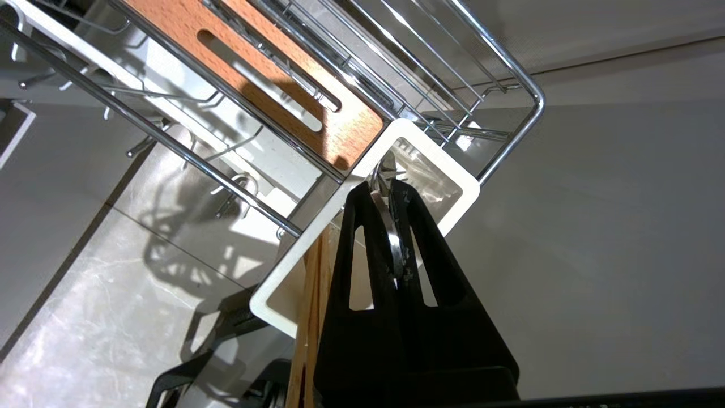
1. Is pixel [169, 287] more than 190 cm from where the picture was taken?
no
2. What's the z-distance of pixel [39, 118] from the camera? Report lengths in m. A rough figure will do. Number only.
0.35
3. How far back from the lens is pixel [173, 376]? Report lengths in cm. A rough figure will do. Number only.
62
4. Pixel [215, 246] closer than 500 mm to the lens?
no
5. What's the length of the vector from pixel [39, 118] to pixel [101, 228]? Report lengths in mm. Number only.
537
